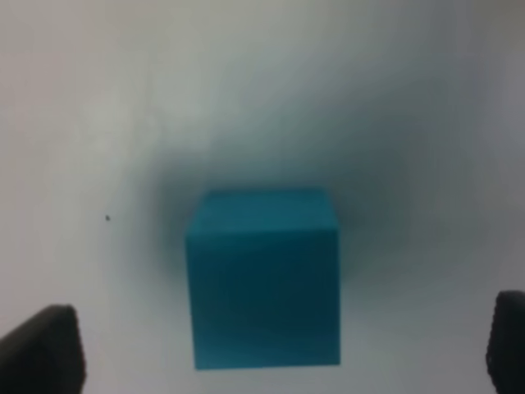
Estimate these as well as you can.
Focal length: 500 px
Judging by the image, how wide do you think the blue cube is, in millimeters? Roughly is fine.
38 mm

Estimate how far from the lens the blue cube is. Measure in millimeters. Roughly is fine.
126 mm

